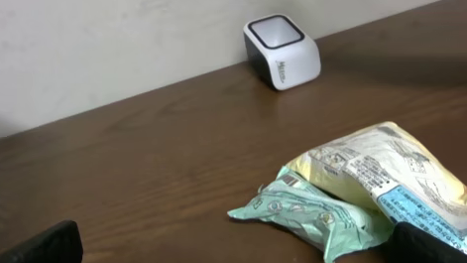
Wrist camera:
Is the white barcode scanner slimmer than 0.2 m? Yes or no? Yes
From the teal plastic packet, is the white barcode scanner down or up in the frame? Up
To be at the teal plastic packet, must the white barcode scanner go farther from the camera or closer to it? Closer
